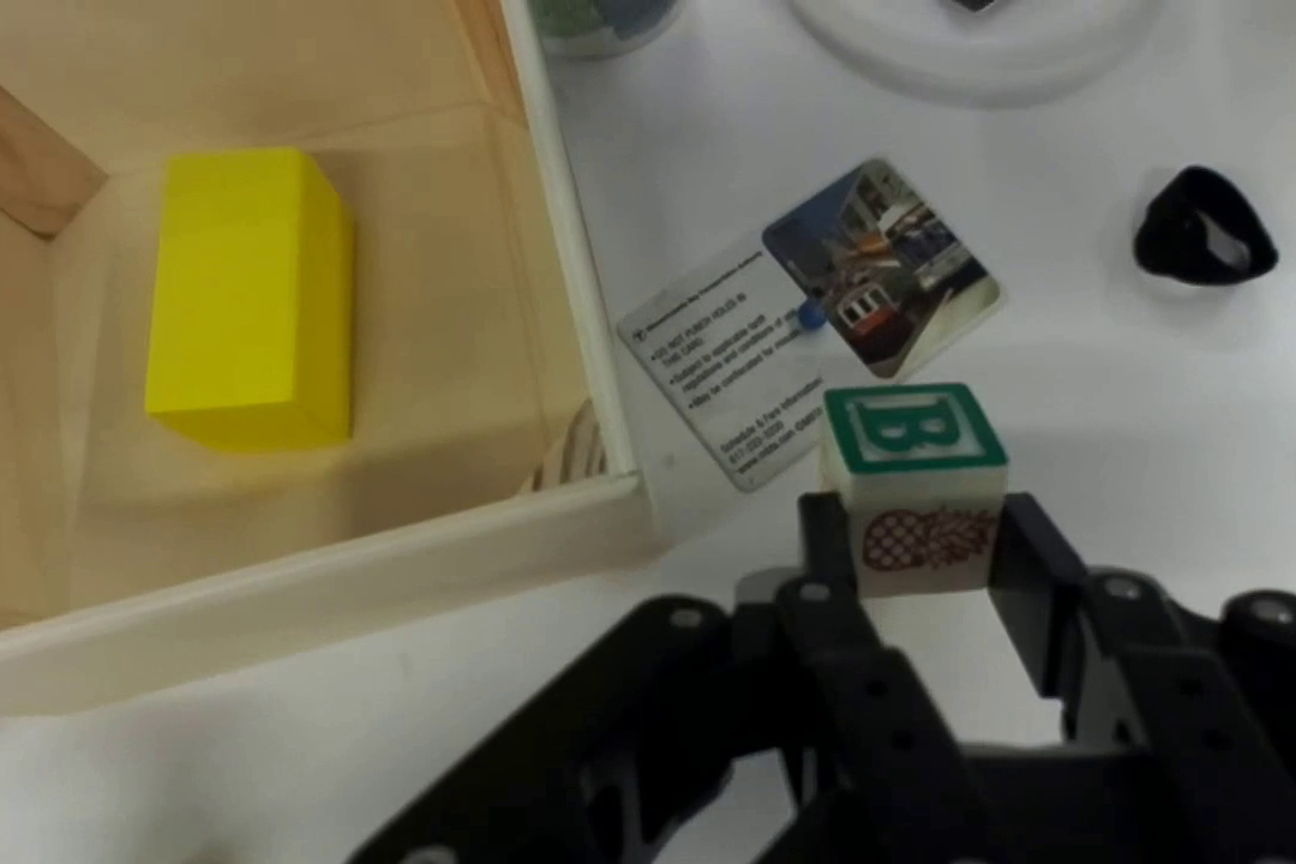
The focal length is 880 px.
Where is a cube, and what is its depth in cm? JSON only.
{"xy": [913, 486], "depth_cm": 15.6}
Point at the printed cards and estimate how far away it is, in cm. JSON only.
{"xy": [881, 267], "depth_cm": 22.6}
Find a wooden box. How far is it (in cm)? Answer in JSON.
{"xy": [336, 587], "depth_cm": 14.9}
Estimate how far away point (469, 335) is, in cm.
21.7
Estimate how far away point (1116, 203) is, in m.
0.236
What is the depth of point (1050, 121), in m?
0.242
